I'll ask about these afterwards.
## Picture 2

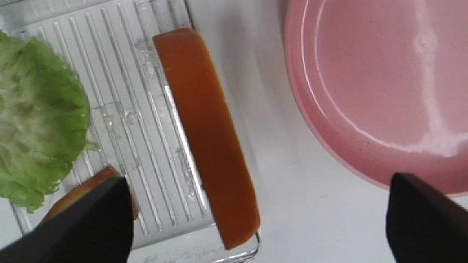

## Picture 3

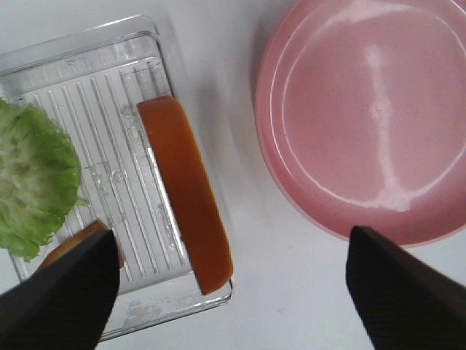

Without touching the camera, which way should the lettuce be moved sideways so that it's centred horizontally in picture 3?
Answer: right
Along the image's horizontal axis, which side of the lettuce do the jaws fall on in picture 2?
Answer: right
